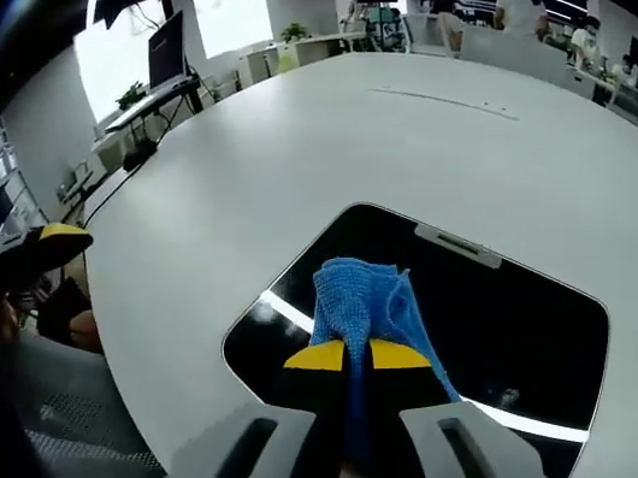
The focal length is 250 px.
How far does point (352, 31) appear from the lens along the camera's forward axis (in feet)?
10.645

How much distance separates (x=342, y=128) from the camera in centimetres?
32.4

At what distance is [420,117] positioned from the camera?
1.043 ft

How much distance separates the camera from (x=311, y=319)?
14.6 centimetres

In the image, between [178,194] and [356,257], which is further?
[178,194]

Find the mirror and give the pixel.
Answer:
[521, 322]

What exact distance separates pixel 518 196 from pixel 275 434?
0.248 meters

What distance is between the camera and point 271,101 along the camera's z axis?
0.511 m

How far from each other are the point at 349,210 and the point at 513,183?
0.168 meters

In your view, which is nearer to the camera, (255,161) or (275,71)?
(255,161)

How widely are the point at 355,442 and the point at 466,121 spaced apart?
1.280ft

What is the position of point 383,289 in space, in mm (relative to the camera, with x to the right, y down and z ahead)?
(31, 25, 120)

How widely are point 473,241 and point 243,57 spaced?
16.431 feet

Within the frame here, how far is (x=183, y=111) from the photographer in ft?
8.098

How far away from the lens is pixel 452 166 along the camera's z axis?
0.731 feet

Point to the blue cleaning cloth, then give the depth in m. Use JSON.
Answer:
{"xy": [365, 304], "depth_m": 0.112}

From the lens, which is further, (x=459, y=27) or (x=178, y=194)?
(x=459, y=27)

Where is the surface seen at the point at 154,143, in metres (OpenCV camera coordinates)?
(-0.394, -0.216, 0.473)

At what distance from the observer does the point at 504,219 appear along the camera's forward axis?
0.164 metres
